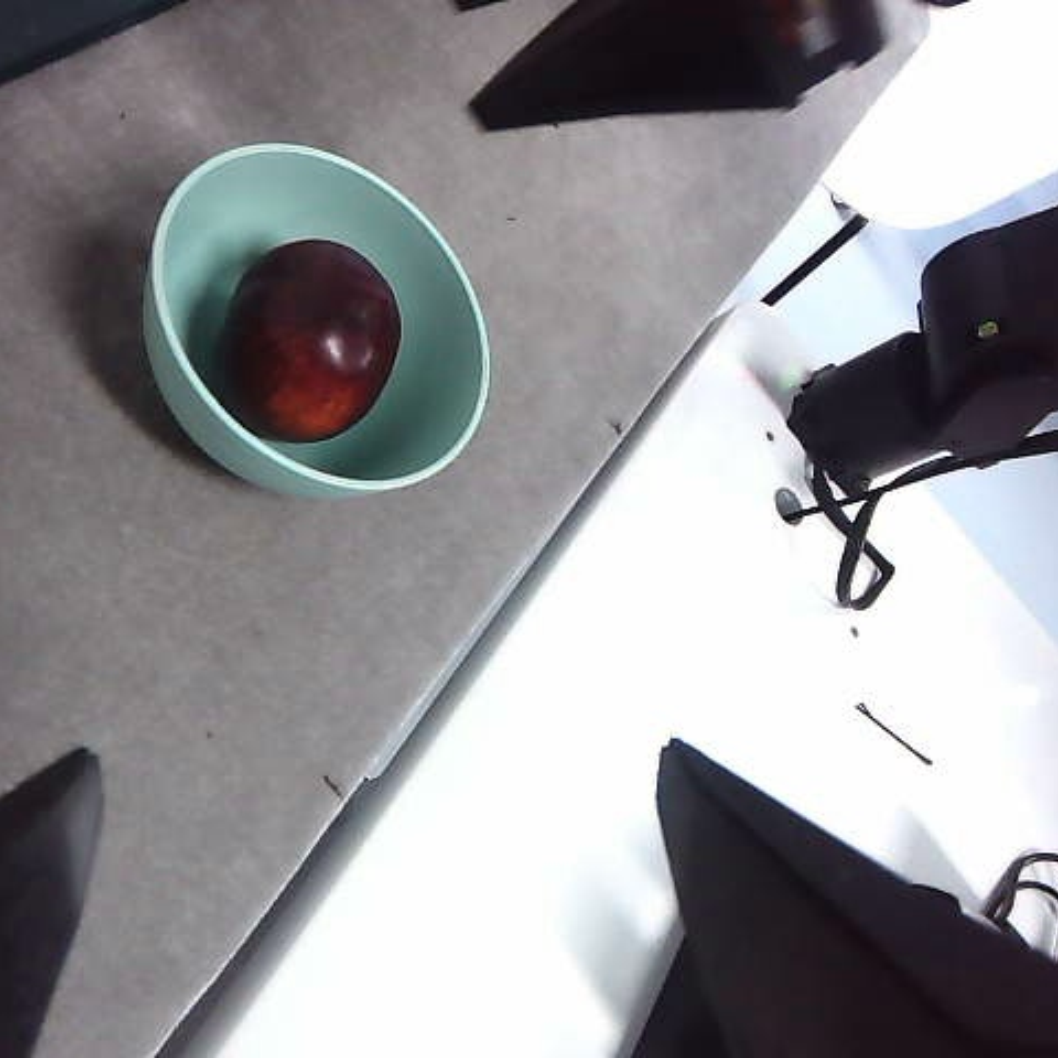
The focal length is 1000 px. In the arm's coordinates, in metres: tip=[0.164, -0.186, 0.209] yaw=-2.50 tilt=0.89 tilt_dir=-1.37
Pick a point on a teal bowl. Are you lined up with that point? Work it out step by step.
Teal bowl: at (265, 197)
Going straight down, the gripper lands at: (69, 890)
Error right in the image ≈ 0.029 m
Error up in the image ≈ 0.221 m
Image right, in the arm's axes = (cos(yaw), sin(yaw)) = (cos(-2.50), sin(-2.50)) = (-0.801, -0.598)
Image up, in the arm's axes = (-sin(yaw), cos(yaw)) = (0.598, -0.801)
Move = error right × image right + error up × image up = 0.029 × (-0.801, -0.598) + 0.221 × (0.598, -0.801) = (0.109, -0.194) m
New position = tip + move = (0.164, -0.186) + (0.109, -0.194) = (0.273, -0.380) m
Distance to move = √(0.109² + (-0.194)²) = 0.223 m
Lined up (within 0.02 m)? 0.223 ≥ 0.02, so no
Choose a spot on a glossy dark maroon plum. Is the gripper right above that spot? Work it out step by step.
Glossy dark maroon plum: at (314, 314)
Going straight down, the gripper lands at: (69, 890)
Error right in the image ≈ 0.041 m
Error up in the image ≈ 0.165 m
Image right, in the arm's axes = (cos(yaw), sin(yaw)) = (cos(-2.50), sin(-2.50)) = (-0.801, -0.598)
Image up, in the arm's axes = (-sin(yaw), cos(yaw)) = (0.598, -0.801)
Move = error right × image right + error up × image up = 0.041 × (-0.801, -0.598) + 0.165 × (0.598, -0.801) = (0.066, -0.157) m
New position = tip + move = (0.164, -0.186) + (0.066, -0.157) = (0.230, -0.343) m
Distance to move = √(0.066² + (-0.157)²) = 0.170 m
Lined up (within 0.02 m)? 0.170 ≥ 0.02, so no
